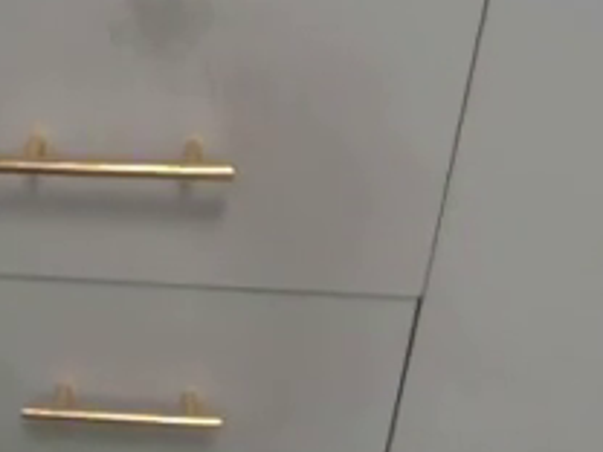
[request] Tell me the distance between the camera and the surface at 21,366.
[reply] About 736 mm.
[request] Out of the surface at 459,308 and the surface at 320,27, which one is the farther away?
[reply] The surface at 459,308.
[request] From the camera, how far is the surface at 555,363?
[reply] About 751 mm.
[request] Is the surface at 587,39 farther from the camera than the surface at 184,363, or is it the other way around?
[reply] The surface at 184,363.
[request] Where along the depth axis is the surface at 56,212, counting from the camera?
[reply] About 635 mm.
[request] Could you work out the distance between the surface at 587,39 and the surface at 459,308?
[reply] About 223 mm.
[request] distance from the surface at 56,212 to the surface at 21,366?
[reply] About 167 mm.
